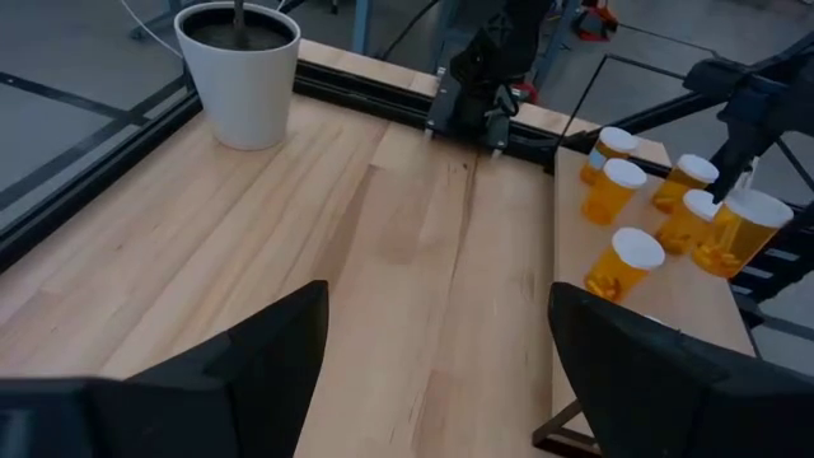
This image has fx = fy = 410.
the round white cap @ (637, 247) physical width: 45 millimetres
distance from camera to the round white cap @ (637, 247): 370 millimetres
